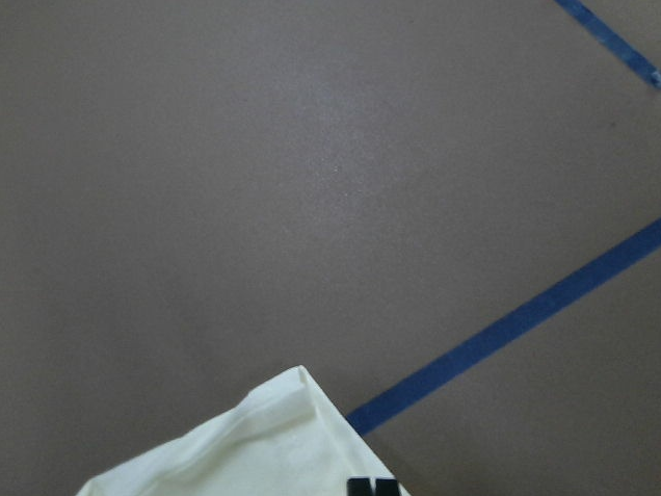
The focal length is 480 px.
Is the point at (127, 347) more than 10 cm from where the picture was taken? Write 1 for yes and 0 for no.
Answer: 1
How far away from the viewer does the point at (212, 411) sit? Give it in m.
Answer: The range from the camera to the point at (212, 411) is 0.202 m.
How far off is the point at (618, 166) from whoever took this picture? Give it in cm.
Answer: The point at (618, 166) appears at a camera distance of 22.1 cm.
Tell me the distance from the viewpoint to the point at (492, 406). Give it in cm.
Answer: The distance between the lens and the point at (492, 406) is 19.0 cm.
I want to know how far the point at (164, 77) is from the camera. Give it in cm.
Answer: The point at (164, 77) is at a depth of 27.3 cm.
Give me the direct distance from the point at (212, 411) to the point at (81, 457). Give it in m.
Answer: Going straight from the point at (212, 411) to the point at (81, 457) covers 0.058 m.
